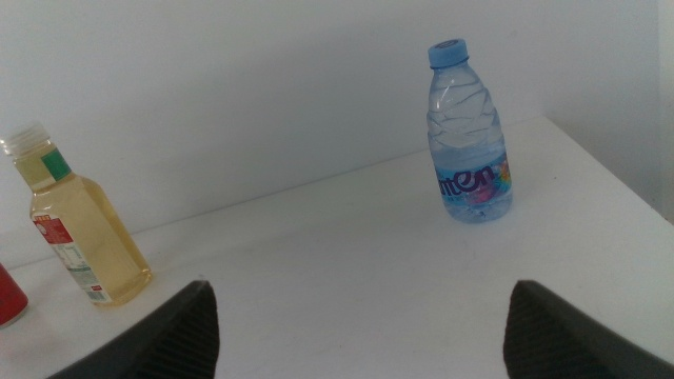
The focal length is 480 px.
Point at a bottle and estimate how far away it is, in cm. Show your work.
Pixel: (467, 143)
Endpoints: (442, 43), (484, 220)
Span in the image = √((484 − 442)² + (220 − 43)²) = 182 px
True span ≈ 16.2 cm
Distance from the camera = focal length × true span / span in the image = 480 × 16.2 / 182 = 42.7 cm
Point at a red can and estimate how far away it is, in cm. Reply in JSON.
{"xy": [13, 296], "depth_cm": 57.2}
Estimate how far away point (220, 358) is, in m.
0.39
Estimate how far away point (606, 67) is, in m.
0.57
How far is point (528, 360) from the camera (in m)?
0.11
